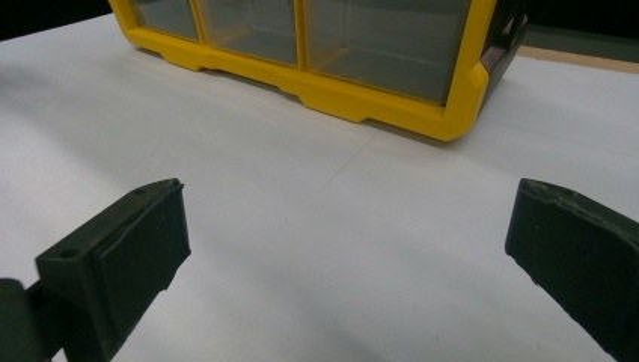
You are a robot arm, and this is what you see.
Q: Work out how far pixel (351, 192) is from the camera's viewpoint.
A: From the look of it, pixel (351, 192) is 19.5 cm from the camera.
Q: Of the two, pixel (484, 285) and pixel (293, 239), which one is farther back?
A: Comparing how far pixel (484, 285) and pixel (293, 239) are from the camera, the farther is pixel (293, 239).
Q: Which is the more distant of pixel (391, 79) and pixel (596, 104)?
A: Comparing pixel (391, 79) with pixel (596, 104), the object at greater depth is pixel (596, 104).
Q: Pixel (495, 150) to pixel (293, 239), how far?
A: The direct distance between pixel (495, 150) and pixel (293, 239) works out to 15.1 cm.
Q: How far does pixel (574, 80) lie from the point of view of this shot?
A: Pixel (574, 80) is at a depth of 29.5 cm.
Q: Is pixel (495, 150) nearer than 50 cm to the camera or not? Reply YES or NO.
A: YES.
Q: Straight-line distance, pixel (574, 80) to pixel (484, 285)?
A: The vector from pixel (574, 80) to pixel (484, 285) has a length of 25.8 cm.
